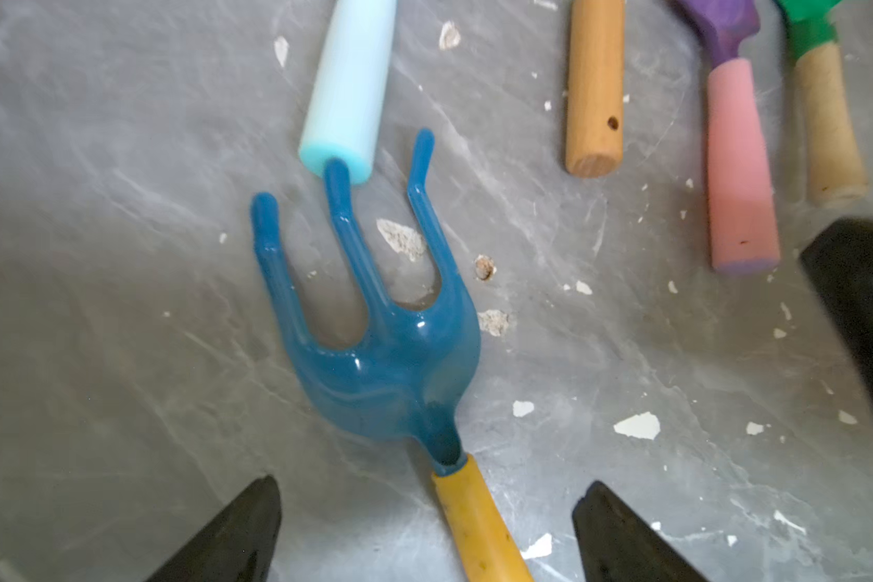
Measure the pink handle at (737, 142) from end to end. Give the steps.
True span ≈ 10.4 cm
Edges: (732, 59), (746, 273)
Span in the image = √((746 - 732)² + (273 - 59)²) = 214 px
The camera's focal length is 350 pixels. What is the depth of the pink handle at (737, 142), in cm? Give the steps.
Depth = focal length · true span / span in the image = 350 · 10.4 / 214 = 17.0 cm
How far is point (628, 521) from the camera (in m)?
0.076
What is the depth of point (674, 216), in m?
0.182
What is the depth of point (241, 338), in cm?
12.2
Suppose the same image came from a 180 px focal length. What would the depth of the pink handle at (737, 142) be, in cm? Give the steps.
Depth = focal length · true span / span in the image = 180 · 10.4 / 214 = 8.7 cm
